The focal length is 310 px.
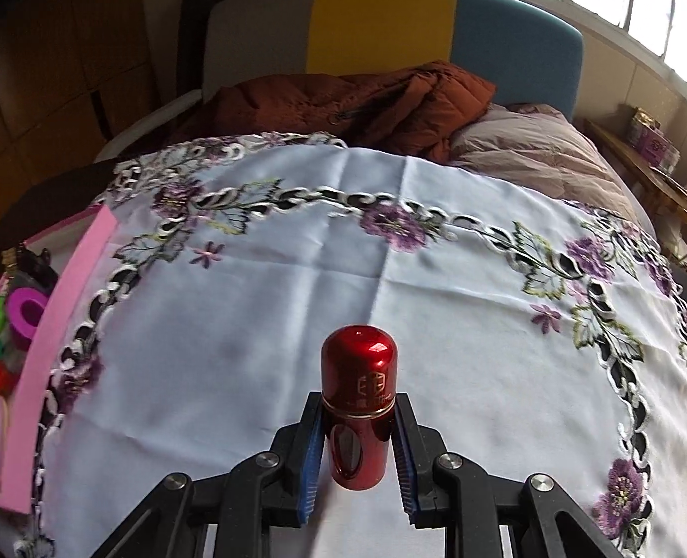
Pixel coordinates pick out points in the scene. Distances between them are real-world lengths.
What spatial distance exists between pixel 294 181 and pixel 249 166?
0.224 ft

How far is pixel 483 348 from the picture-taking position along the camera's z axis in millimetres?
181

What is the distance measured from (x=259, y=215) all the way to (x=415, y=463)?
23.3cm

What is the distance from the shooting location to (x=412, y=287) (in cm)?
21.2

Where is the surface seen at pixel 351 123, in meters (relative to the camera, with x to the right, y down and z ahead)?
(0.011, -0.299, 0.534)

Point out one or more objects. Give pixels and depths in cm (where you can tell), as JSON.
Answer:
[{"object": "white embroidered tablecloth", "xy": [409, 282], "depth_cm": 21.5}, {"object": "brown jacket", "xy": [359, 106], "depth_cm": 53.0}, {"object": "red metal canister", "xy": [358, 401], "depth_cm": 9.7}, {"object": "pink box", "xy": [43, 371]}]

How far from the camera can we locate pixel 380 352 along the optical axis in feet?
0.336

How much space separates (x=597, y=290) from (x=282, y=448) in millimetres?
294

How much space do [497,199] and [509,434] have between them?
24.5cm

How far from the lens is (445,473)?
0.067 meters

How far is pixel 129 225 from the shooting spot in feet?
0.864

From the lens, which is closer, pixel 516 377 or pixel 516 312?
pixel 516 377

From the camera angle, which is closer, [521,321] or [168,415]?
[168,415]

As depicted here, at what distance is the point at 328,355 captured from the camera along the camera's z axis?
10.4 cm

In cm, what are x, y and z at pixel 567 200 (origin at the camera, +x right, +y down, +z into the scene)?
(33.0, -13.1, 36.1)

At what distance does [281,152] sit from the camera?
1.129ft

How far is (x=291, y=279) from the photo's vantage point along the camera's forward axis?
213 mm

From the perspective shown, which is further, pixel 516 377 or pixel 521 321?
pixel 521 321
